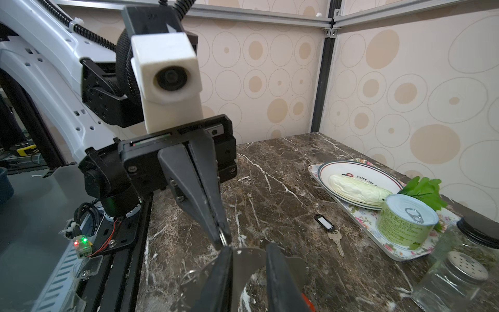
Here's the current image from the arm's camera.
(1) What's the fingertip-to-target distance if the target is the black key at (323,222)? Give it in centimetres.
Solution: 33.2
